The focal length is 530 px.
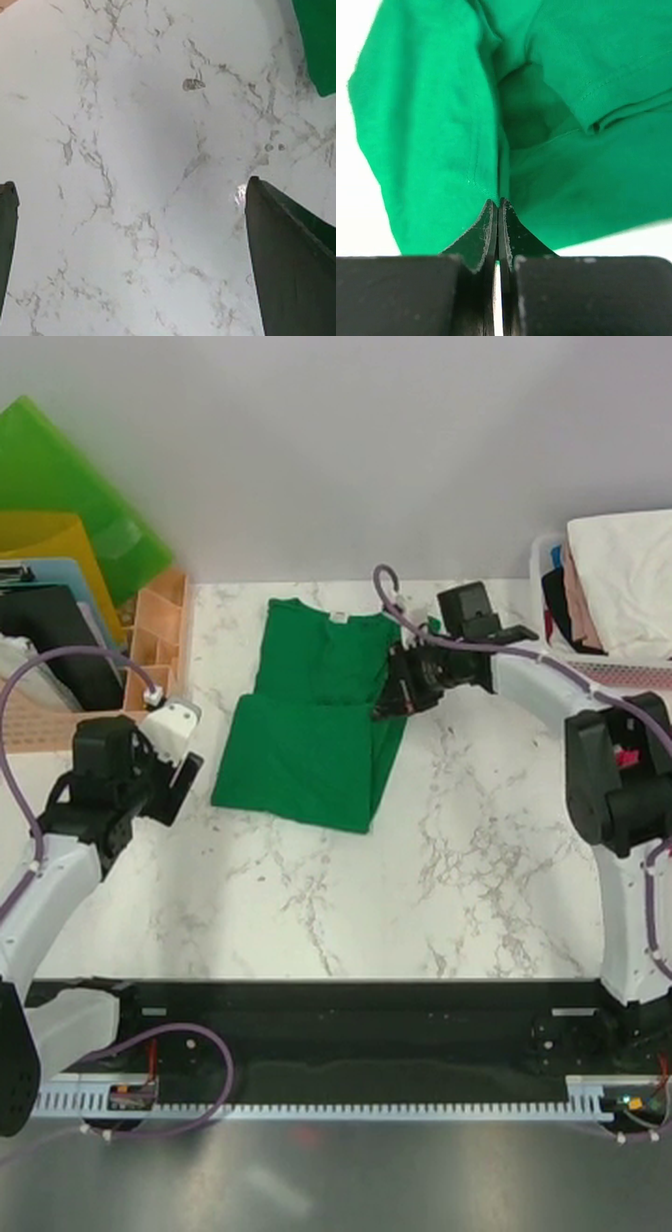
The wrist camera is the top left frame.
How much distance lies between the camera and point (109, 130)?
0.854 feet

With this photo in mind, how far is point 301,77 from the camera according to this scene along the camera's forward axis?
23.4 centimetres

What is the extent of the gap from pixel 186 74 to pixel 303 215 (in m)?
0.142

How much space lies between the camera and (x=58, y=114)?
267mm

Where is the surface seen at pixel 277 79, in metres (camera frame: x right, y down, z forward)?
(0.049, -0.040, 0.237)

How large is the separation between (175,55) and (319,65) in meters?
0.066

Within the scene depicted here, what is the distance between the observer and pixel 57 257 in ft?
0.899

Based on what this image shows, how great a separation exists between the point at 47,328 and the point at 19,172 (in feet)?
0.273

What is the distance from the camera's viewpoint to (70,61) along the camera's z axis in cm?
26.2

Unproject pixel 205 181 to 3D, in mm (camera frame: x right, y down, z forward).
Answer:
(17, 6, 250)

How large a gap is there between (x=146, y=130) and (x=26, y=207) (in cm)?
7.8

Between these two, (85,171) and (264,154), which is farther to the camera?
(85,171)

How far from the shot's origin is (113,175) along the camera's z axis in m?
0.262

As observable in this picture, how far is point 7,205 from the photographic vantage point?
13.8 centimetres

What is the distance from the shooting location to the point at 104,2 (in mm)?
255

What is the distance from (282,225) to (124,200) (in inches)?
6.03

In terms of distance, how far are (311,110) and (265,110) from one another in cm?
2.0

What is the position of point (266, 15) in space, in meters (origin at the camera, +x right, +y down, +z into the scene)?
(0.044, -0.069, 0.235)

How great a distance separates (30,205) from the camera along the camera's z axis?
0.276 m
